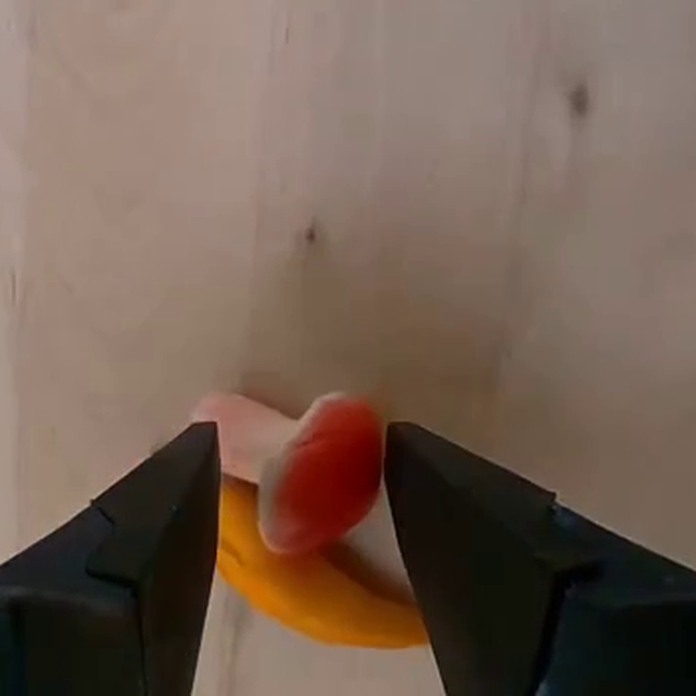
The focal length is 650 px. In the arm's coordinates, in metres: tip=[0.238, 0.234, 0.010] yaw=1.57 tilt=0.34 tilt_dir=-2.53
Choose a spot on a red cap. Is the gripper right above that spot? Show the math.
Red cap: at (352, 458)
Spot straight below the gripper: (313, 456)
Gap right in the picture ~ 0.007 m
Gap up in the picture ~ 0.000 m
Picture right, in the arm's axes = (cos(yaw), sin(yaw)) = (cos(1.57), sin(1.57)) = (0.001, 1.000)
Picture up, in the arm's axes = (-sin(yaw), cos(yaw)) = (-1.000, 0.001)
Move = gap right * picture right + gap up * picture up = 0.007 * (0.001, 1.000) + 0.000 * (-1.000, 0.001) = (0.000, 0.007) m
Goal = tip + move = (0.238, 0.234) + (0.000, 0.007) = (0.238, 0.241) m
Length of the move = sqrt(0.000**2 + 0.007**2) = 0.007 m
Lined up (within 0.02 m)? 0.007 < 0.02, so yes
